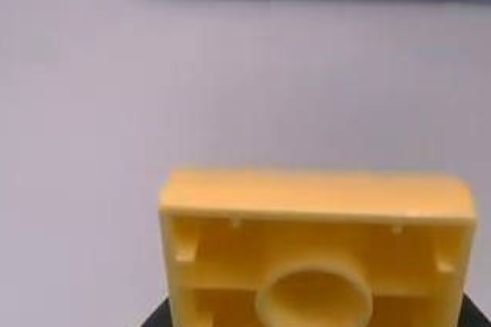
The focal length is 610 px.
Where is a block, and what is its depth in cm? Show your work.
Position in the image: (315, 282)
Edge pixels: (172, 315), (457, 315)
Apparent size = 457 − 172 = 285 px
Actual size ≈ 3.2 cm
Distance = focal length × actual size ÷ apparent size = 610 × 3.2 ÷ 285 = 6.8 cm
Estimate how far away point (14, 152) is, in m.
0.399
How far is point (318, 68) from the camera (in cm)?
44.7
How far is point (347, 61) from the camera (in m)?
0.452
